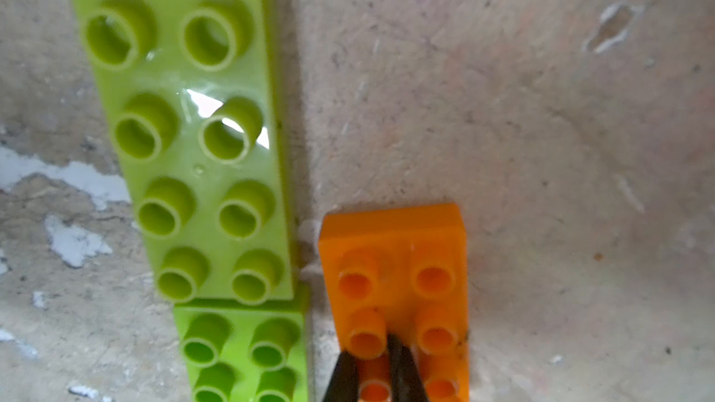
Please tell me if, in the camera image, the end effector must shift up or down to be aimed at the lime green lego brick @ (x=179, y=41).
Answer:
Up in the wrist-cam view.
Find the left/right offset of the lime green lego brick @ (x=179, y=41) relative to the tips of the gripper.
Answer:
Best guess: 3.2 centimeters to the left.
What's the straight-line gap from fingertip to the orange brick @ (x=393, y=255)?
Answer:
Estimated at 3.2 centimeters.
